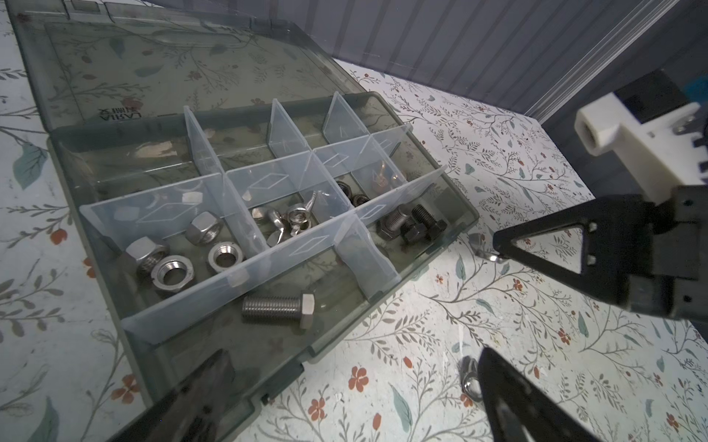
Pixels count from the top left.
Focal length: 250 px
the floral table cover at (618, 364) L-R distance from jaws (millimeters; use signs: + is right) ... 335
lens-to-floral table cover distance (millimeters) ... 313
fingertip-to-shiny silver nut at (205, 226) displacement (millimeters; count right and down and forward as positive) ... -106, -4, 95
